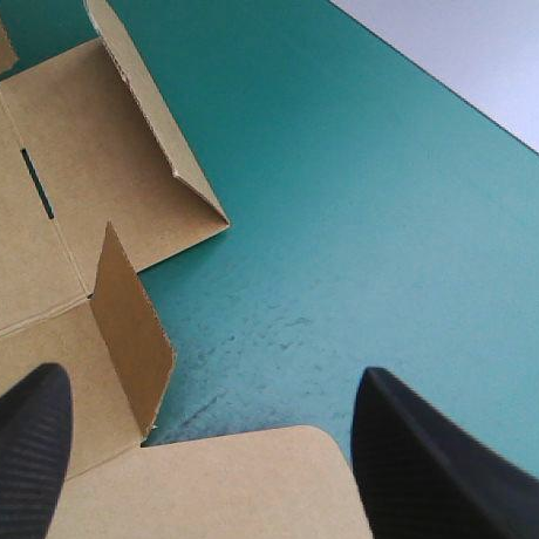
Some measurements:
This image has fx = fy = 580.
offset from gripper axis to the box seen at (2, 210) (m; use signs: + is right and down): [-0.14, 0.04]
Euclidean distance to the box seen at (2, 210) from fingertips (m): 0.31
